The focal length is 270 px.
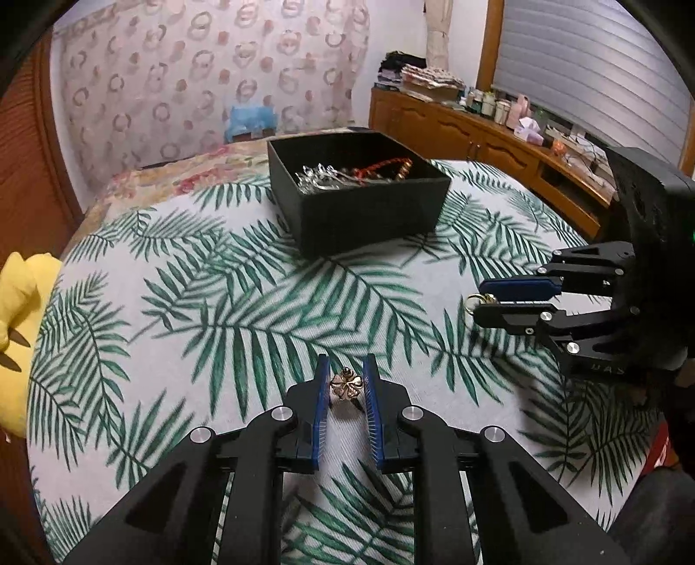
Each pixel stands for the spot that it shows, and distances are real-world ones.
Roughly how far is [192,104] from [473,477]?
212.2 cm

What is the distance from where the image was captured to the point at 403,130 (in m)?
1.613

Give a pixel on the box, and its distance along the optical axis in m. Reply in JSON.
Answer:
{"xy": [369, 213], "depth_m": 0.189}

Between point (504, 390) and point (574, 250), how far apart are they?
119 mm

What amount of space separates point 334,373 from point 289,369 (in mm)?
25

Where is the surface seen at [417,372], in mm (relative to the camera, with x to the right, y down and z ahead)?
(41, 45, 149)

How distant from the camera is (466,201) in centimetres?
28.7

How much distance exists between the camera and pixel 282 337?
15.7cm

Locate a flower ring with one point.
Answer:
(346, 386)

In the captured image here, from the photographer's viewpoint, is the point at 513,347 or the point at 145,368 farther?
the point at 513,347

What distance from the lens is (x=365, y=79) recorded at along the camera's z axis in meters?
1.632

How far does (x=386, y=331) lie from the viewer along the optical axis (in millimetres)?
165

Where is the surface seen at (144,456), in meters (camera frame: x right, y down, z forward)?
(-0.113, 0.090, 0.096)

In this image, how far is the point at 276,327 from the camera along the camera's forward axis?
6.32 inches

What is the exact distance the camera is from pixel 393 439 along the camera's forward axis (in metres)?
0.072

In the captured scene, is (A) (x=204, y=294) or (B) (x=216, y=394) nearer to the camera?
(B) (x=216, y=394)

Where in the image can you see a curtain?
(196, 78)

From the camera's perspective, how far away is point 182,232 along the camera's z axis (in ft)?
0.700

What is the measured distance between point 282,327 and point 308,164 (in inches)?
7.23

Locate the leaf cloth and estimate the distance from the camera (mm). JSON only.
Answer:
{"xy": [243, 304], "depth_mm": 169}

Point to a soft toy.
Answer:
(18, 330)

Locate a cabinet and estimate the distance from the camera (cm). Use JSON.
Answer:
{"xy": [478, 131], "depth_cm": 110.3}

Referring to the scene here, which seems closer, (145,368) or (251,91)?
(145,368)
